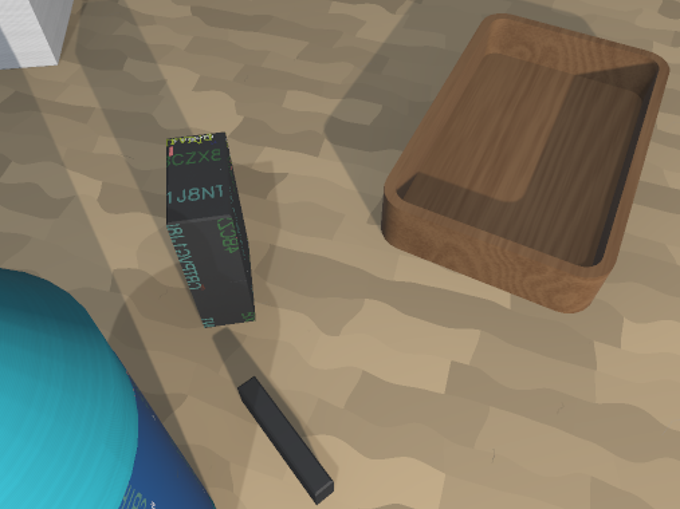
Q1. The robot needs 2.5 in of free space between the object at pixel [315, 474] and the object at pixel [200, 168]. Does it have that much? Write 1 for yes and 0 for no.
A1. 0

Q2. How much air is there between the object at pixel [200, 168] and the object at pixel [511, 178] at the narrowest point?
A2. 2.6 in

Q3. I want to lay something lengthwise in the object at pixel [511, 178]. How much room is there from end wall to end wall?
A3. 6.2 in

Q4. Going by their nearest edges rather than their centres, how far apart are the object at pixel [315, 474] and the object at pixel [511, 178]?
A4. 3.8 in

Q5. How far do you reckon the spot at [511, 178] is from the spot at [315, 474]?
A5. 7.1 in

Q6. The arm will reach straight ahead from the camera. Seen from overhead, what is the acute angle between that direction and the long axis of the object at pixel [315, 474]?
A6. 38°

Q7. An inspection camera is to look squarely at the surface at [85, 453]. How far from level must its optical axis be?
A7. 29°

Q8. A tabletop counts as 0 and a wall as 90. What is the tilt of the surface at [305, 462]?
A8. 0°

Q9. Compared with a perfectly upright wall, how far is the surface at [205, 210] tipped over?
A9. 89°

